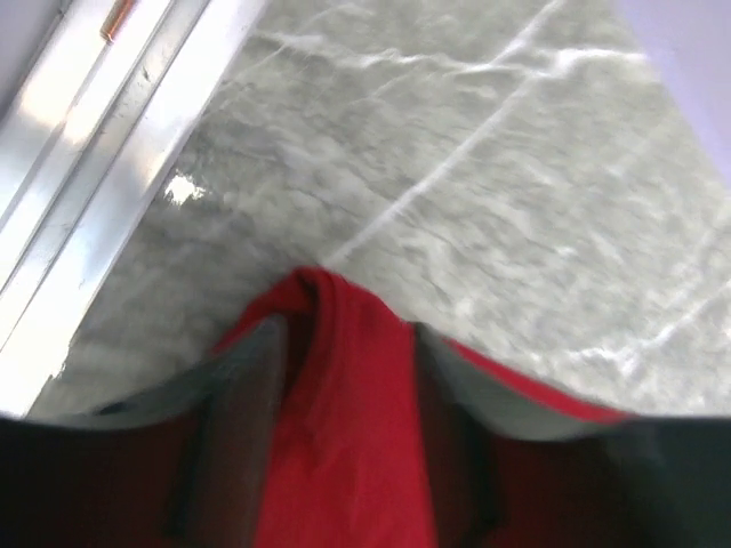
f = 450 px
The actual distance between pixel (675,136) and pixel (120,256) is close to 32.8 cm.
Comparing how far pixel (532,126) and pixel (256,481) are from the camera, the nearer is pixel (256,481).
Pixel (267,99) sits 16.9 cm from the camera.
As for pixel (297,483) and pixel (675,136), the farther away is pixel (675,136).
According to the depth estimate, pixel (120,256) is 15.8 cm from the camera.
